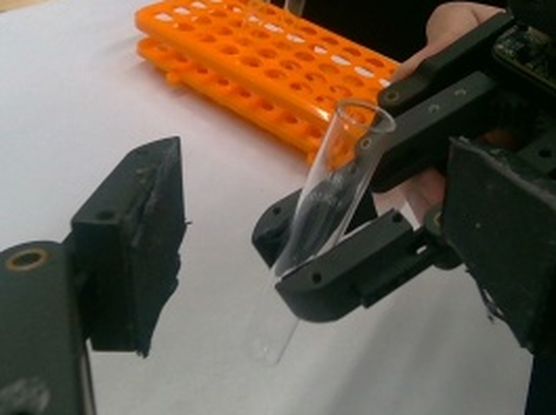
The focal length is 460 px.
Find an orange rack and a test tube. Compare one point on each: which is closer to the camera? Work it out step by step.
Orange rack: pixel (263, 63), depth ≈ 34.6 cm
Test tube: pixel (355, 160), depth ≈ 11.7 cm
Compare the depths: 11.7 < 34.6
Answer: test tube
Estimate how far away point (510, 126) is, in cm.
14.6
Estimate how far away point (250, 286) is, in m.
0.257
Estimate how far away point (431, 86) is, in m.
0.151
